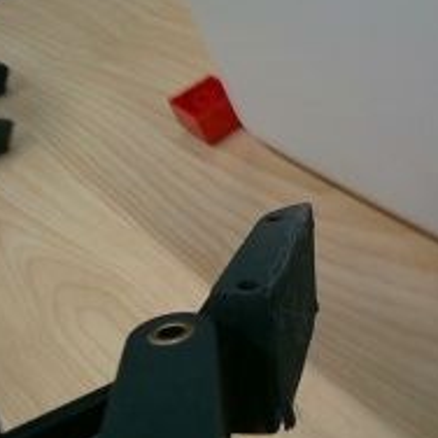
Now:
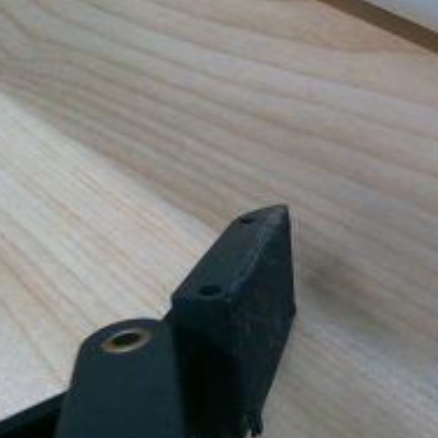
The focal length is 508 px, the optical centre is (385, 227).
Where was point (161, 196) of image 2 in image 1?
[325, 375]
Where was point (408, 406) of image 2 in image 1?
out of view
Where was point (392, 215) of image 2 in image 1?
out of view
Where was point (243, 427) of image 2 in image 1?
on the gripper
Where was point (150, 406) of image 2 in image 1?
on the gripper
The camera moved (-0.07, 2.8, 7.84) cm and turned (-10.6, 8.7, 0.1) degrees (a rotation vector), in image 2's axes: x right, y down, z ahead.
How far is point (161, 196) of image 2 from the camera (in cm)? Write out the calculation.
Same point in image 1: (325, 375)
Lens distortion: small
Without the rotation = (325, 375) rotated by (10.6, -8.7, -0.1) degrees = (248, 280)
Shift in x = 248 - 161 = 87 px
Pixels from centre = 248 - 385 = -137 px
Depth = (focal length * move right - pixels from centre * move ahead) / shift = (508 * (-0.07) - (-137) * 7.84) / 87 = (-35.56 - (-1074.08)) / 87 = 1038.52 / 87 = 11.9 cm
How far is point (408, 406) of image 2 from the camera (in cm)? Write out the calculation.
Same point in image 1: out of view, so can't triangulate
Estimated depth ≈ 9.7 cm
